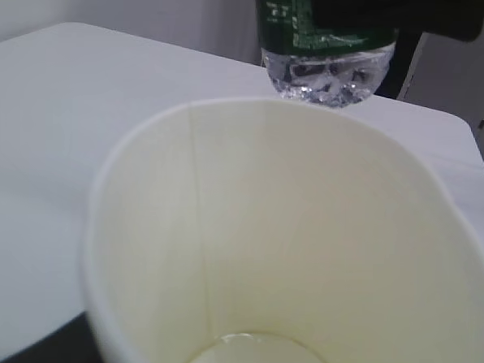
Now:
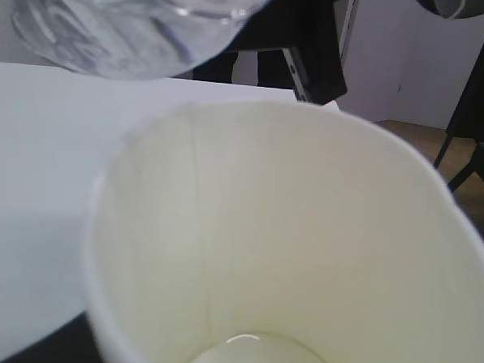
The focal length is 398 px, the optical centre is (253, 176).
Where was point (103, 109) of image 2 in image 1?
[250, 96]
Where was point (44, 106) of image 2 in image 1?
[204, 86]
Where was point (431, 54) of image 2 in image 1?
out of view
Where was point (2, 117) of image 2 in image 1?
[174, 89]
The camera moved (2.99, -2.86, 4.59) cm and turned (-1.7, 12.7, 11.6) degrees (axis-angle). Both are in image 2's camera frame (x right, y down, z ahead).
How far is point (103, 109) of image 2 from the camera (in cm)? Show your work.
Match in image 1: (250, 96)
Lens distortion: small
With the camera's turn undone = (250, 96) rotated by (1.7, -12.7, -11.6) degrees = (142, 92)
Parallax in x = 142 − 103 = 39 px
Pixels from centre = 142 − 253 = -111 px
Depth = (focal length × move right − pixels from centre × move ahead) / parallax = (398 × 2.99 − (-111) × 4.59) / 39 = (1190.02 − (-509.49)) / 39 = 1699.51 / 39 = 43.6 cm
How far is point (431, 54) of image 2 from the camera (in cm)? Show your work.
Match in image 1: out of view, so can't triangulate
Depth by eye ≈ 198.3 cm
